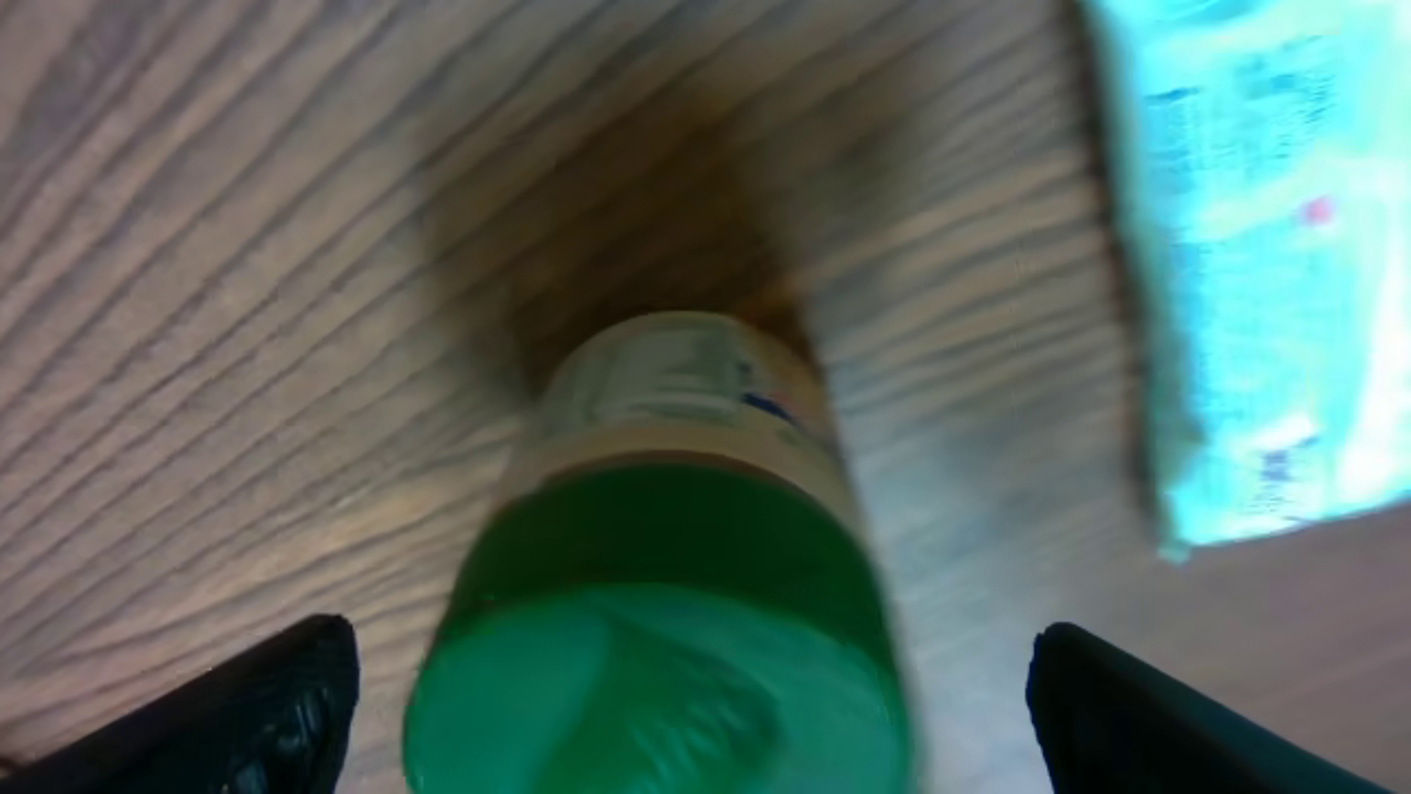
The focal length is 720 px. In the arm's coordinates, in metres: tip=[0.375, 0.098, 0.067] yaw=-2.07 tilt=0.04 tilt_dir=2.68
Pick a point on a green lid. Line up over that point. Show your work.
Green lid: at (658, 660)
Where the gripper would land: (698, 656)
Error right in the picture ≈ -0.004 m
Error up in the picture ≈ 0.012 m
Picture right, in the arm's axes = (cos(yaw), sin(yaw)) = (cos(-2.07), sin(-2.07)) = (-0.479, -0.878)
Picture up, in the arm's axes = (-sin(yaw), cos(yaw)) = (0.878, -0.479)
Move = error right × picture right + error up × picture up = -0.004 × (-0.479, -0.878) + 0.012 × (0.878, -0.479) = (0.012, -0.002) m
New position = tip + move = (0.375, 0.098) + (0.012, -0.002) = (0.387, 0.096) m
Length of the move = √(0.012² + (-0.002)²) = 0.012 m
Already lined up (within 0.02 m)? 0.012 < 0.02, so yes
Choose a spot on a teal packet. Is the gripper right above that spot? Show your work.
Teal packet: at (1257, 102)
Where the gripper would land: (698, 656)
Error right in the picture ≈ 0.086 m
Error up in the picture ≈ 0.065 m
Picture right, in the arm's axes = (cos(yaw), sin(yaw)) = (cos(-2.07), sin(-2.07)) = (-0.479, -0.878)
Picture up, in the arm's axes = (-sin(yaw), cos(yaw)) = (0.878, -0.479)
Move = error right × picture right + error up × picture up = 0.086 × (-0.479, -0.878) + 0.065 × (0.878, -0.479) = (0.016, -0.107) m
New position = tip + move = (0.375, 0.098) + (0.016, -0.107) = (0.391, -0.009) m
Length of the move = √(0.016² + (-0.107)²) = 0.108 m
Lined up (within 0.02 m)? 0.108 ≥ 0.02, so no
